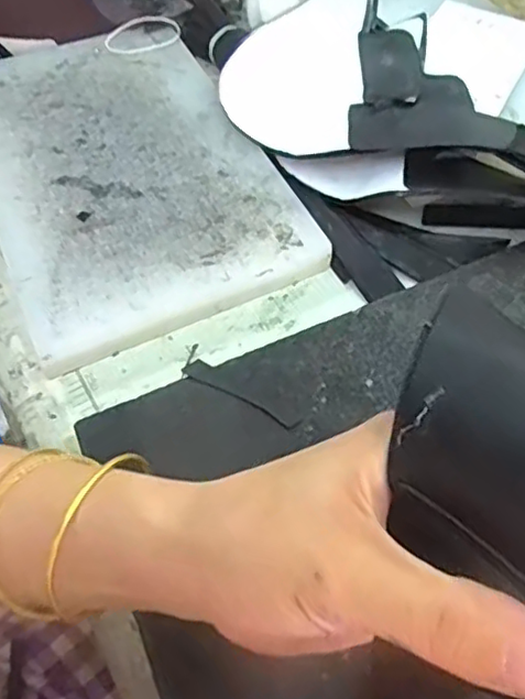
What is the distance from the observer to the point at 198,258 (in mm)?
426

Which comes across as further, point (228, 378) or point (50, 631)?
point (50, 631)

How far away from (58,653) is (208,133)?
396 millimetres

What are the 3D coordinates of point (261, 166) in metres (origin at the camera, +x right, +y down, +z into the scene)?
(-0.001, -0.135, 0.473)

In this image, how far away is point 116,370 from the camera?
1.361 feet

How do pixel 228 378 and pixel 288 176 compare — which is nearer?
pixel 228 378

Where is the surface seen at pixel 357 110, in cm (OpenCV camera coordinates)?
(7.0, -17.7, 47.1)

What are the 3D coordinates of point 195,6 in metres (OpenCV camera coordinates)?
(-0.062, -0.316, 0.576)

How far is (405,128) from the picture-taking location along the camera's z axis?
45.9cm

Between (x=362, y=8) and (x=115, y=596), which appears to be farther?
(x=362, y=8)

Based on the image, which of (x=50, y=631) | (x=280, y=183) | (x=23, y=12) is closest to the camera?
(x=280, y=183)

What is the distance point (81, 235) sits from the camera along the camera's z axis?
43.7 cm

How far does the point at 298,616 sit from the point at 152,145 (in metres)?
0.394

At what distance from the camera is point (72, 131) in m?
0.493

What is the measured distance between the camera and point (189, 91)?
52.8 cm

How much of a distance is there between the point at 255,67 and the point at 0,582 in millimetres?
418

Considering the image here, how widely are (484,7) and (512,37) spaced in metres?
0.069

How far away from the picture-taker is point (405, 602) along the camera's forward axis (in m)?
0.162

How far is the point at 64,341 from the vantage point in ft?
1.287

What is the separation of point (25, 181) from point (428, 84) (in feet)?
1.019

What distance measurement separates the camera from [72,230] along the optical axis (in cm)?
44.1

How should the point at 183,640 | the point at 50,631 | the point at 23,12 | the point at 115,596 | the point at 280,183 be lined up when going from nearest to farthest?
1. the point at 115,596
2. the point at 183,640
3. the point at 280,183
4. the point at 50,631
5. the point at 23,12
